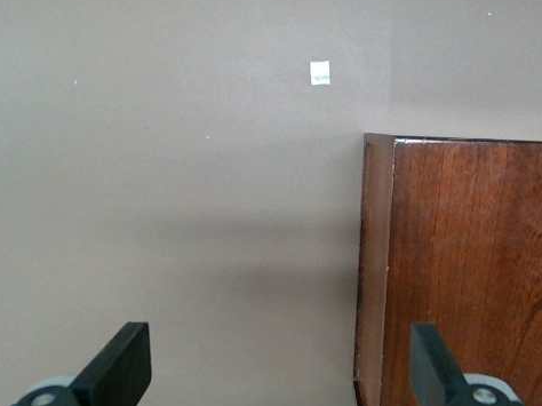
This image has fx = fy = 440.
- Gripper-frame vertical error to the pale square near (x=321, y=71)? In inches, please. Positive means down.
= -6.0
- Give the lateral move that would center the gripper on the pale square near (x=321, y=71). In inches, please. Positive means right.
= 1.0
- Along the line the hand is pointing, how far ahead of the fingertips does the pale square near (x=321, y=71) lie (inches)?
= 16.4
